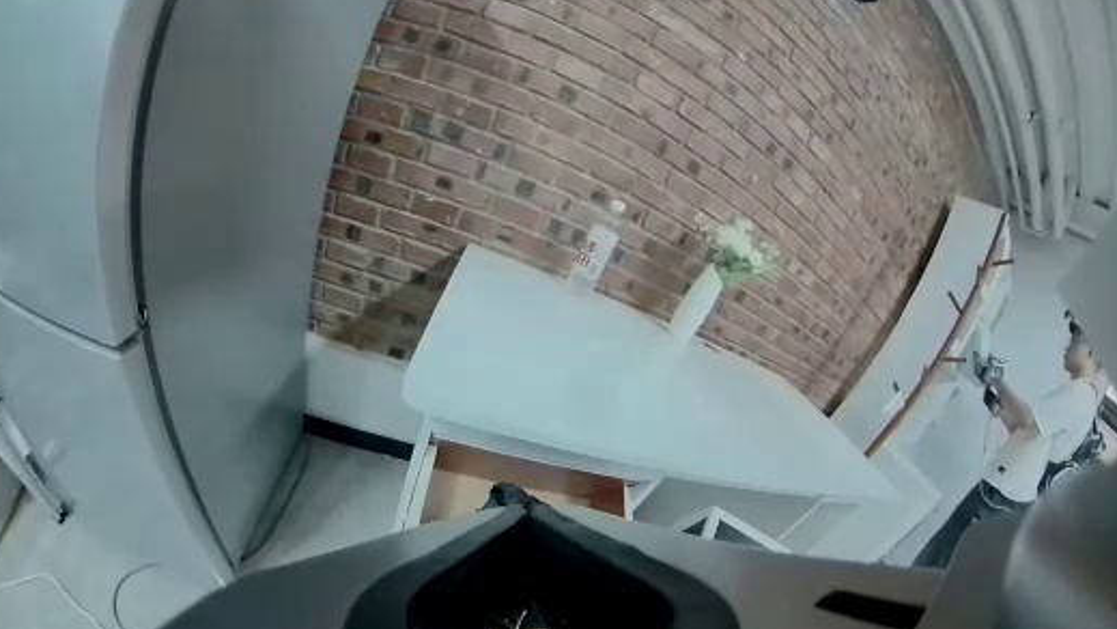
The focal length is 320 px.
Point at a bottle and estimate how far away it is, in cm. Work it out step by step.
Position in the image: (601, 238)
Endpoints: (578, 286), (621, 201)
Size in the image = √((621 - 578)² + (286 - 201)²) = 95 px
Real size ≈ 20.2 cm
Depth = focal length · real size / size in the image = 320 · 20.2 / 95 = 68.0 cm
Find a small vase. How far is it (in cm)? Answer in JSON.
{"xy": [698, 302], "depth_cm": 71.6}
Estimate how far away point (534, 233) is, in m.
0.758
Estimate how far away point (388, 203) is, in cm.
68.9
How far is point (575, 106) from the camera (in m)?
0.622
